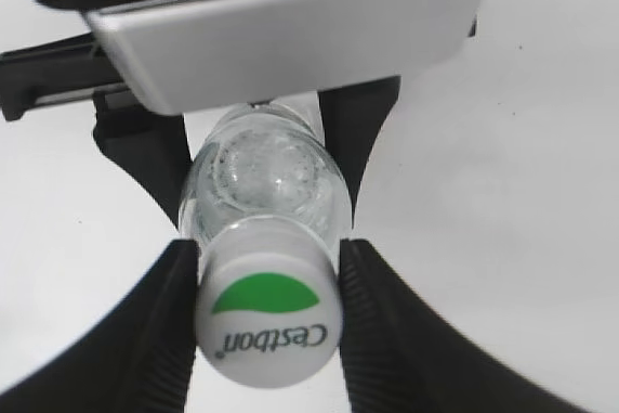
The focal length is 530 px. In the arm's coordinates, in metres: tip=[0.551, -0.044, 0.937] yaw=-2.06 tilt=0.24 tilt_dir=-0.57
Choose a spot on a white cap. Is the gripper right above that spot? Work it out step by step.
White cap: pixel (266, 320)
Going straight down, the gripper lands at: (270, 281)
Gap right in the picture ≈ -0.002 m
Gap up in the picture ≈ -0.001 m
Picture right, in the arm's axes = (cos(yaw), sin(yaw)) = (cos(-2.06), sin(-2.06)) = (-0.470, -0.883)
Picture up, in the arm's axes = (-sin(yaw), cos(yaw)) = (0.883, -0.470)
Move = gap right × picture right + gap up × picture up = -0.002 × (-0.470, -0.883) + (-0.001) × (0.883, -0.470) = (0.000, 0.002) m
Goal = tip + move = (0.551, -0.044) + (0.000, 0.002) = (0.551, -0.042) m
Distance to move = √(0.000² + 0.002²) = 0.002 m
Lined up (within 0.02 m)? 0.002 < 0.02, so yes
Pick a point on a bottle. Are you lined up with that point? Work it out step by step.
Bottle: pixel (266, 173)
Going straight down, the gripper lands at: (270, 281)
Gap right in the picture ≈ 0.000 m
Gap up in the picture ≈ 0.017 m
Picture right, in the arm's axes = (cos(yaw), sin(yaw)) = (cos(-2.06), sin(-2.06)) = (-0.470, -0.883)
Picture up, in the arm's axes = (-sin(yaw), cos(yaw)) = (0.883, -0.470)
Move = gap right × picture right + gap up × picture up = 0.000 × (-0.470, -0.883) + 0.017 × (0.883, -0.470) = (0.015, -0.008) m
Goal = tip + move = (0.551, -0.044) + (0.015, -0.008) = (0.566, -0.052) m
Distance to move = √(0.015² + (-0.008)²) = 0.017 m
Lined up (within 0.02 m)? 0.017 < 0.02, so yes
